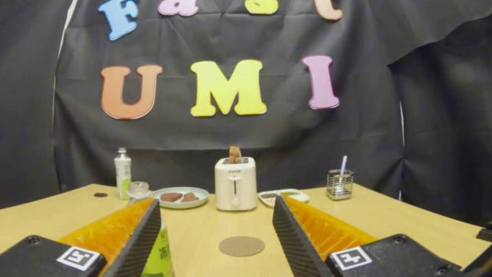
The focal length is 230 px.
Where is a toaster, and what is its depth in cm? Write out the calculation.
Location: (234, 183)
Edge pixels: (215, 185), (256, 182)
Size in pixels = √((256 − 215)² + (185 − 182)²) = 41 px
True size ≈ 11.9 cm
Distance = focal length × true size / size in pixels = 230 × 11.9 / 41 = 66.8 cm
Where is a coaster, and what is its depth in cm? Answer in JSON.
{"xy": [242, 246], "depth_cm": 39.5}
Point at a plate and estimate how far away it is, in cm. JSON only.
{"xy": [181, 198], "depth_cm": 73.1}
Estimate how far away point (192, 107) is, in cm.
102.9
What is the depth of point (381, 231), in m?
0.349
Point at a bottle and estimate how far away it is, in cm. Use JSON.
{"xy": [160, 262], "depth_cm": 22.0}
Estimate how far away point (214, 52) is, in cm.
107.4
